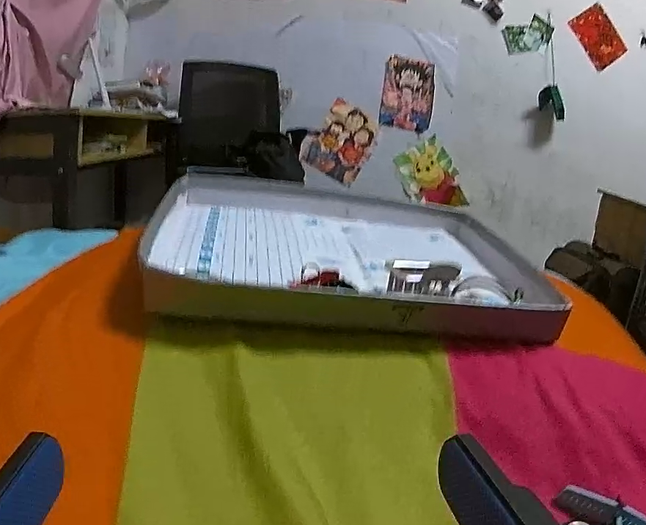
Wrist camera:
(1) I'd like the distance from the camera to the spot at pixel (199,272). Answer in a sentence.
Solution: The spot at pixel (199,272) appears at a camera distance of 0.344 metres.
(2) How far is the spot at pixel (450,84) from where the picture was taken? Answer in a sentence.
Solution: The distance between the lens and the spot at pixel (450,84) is 2.050 metres.
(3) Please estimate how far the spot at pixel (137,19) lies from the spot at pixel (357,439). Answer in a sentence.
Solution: A string stretched from the spot at pixel (137,19) to the spot at pixel (357,439) would measure 2.302 metres.
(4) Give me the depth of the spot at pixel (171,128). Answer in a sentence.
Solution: In this image, the depth of the spot at pixel (171,128) is roughly 1.695 metres.
